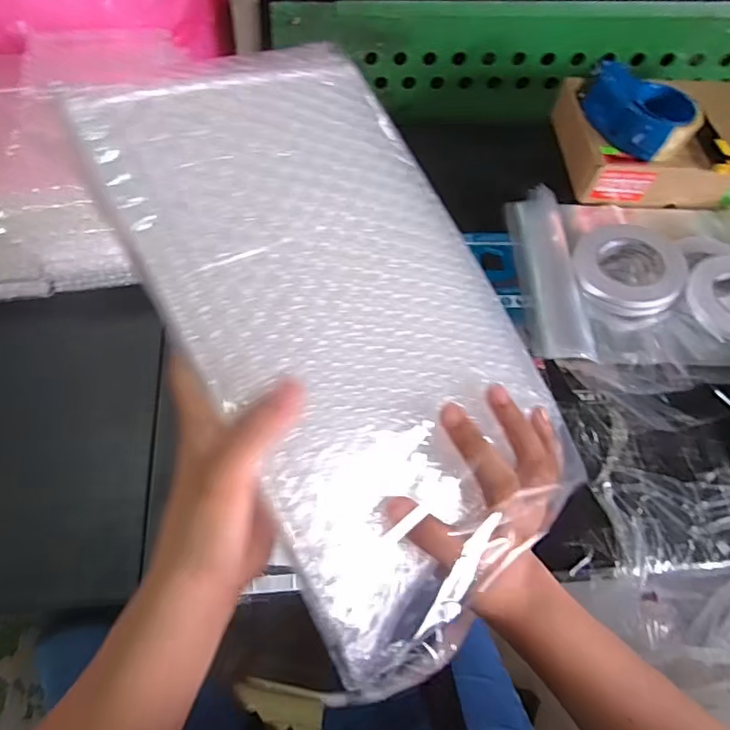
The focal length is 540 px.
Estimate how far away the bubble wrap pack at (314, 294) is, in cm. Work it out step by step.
Opposite edges: (142, 84), (433, 675)
Actual size ≈ 34.7 cm
Size in the image = √((433 - 142)² + (675 - 84)²) = 659 px
Distance from the camera = focal length · actual size / size in the image = 540 · 34.7 / 659 = 28.4 cm
